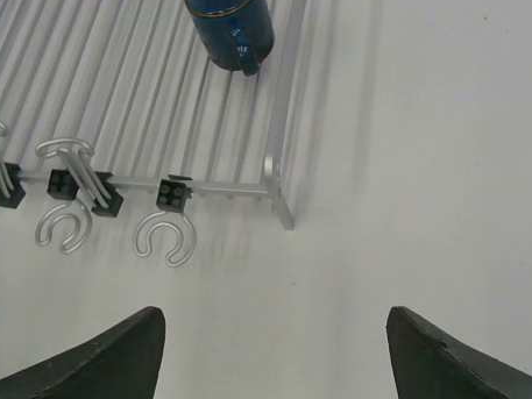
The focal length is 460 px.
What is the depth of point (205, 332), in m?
0.384
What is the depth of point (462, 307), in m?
0.360
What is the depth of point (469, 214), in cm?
38.5
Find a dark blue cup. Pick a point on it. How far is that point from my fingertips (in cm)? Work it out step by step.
Where the fingertips would meet: at (274, 316), depth ≈ 14.9 cm
Dark blue cup: at (225, 0), depth ≈ 35.0 cm
Forward = object depth - fingertip depth = 35.0 - 14.9 = 20.1 cm
Right of the fingertips ≈ -4.3 cm
Down from the fingertips ≈ -21.6 cm
Straight-line distance = sqrt(forward^2 + right^2 + down^2) = sqrt(20.1^2 + (-4.3)^2 + (-21.6)^2) = 29.8 cm
